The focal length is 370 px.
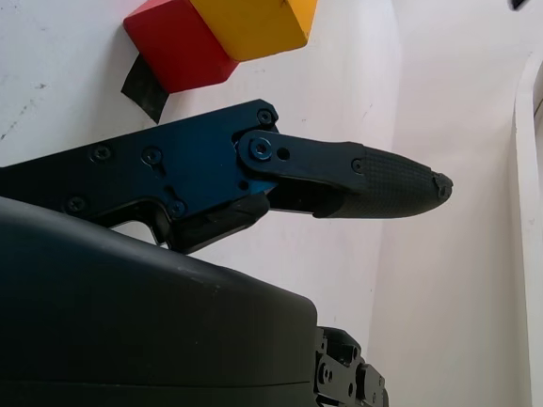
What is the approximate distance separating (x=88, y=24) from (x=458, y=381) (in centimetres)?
69.9

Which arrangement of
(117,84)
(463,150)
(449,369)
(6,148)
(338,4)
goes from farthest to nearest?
(463,150) → (449,369) → (338,4) → (117,84) → (6,148)

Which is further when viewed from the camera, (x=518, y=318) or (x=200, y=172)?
(x=518, y=318)

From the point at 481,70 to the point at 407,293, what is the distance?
585 millimetres

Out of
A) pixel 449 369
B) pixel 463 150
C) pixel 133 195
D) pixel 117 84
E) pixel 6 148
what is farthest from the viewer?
pixel 463 150

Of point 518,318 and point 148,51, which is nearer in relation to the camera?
point 148,51

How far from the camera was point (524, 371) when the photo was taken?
1.620 ft

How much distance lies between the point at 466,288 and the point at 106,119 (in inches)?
26.66

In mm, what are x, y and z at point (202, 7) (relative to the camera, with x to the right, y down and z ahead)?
(-33, -95, 180)

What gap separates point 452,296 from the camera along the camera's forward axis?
26.34 inches

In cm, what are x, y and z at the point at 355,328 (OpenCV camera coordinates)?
(12.0, 17.9, 52.1)

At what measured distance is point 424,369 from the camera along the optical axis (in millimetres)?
633

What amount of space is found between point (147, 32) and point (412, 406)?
0.68 meters

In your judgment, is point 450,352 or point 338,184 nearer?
point 338,184

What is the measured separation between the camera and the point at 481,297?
0.65 metres

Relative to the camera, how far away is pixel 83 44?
0.19 meters

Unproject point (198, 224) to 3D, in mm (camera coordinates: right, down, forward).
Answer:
(-17, 5, 87)

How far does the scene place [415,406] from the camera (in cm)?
61.3

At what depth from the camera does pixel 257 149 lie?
0.296ft

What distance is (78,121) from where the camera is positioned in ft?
0.60

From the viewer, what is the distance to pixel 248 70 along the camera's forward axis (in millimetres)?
314

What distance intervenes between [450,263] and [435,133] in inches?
12.80

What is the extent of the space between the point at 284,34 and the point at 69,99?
0.11 m
